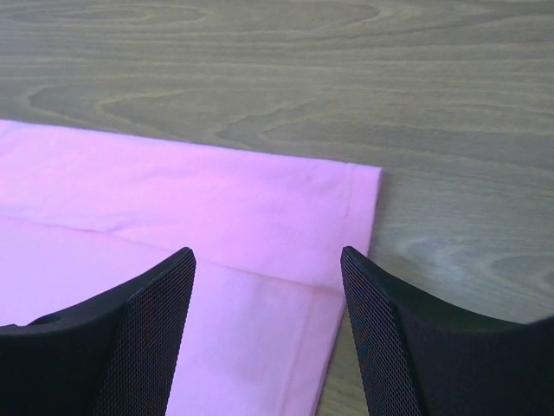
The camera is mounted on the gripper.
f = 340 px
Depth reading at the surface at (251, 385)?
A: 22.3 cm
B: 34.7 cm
A
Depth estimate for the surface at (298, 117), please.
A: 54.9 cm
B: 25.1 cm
B
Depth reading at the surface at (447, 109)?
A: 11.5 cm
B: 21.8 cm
B
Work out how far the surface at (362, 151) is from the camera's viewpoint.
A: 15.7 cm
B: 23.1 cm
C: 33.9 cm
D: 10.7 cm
B
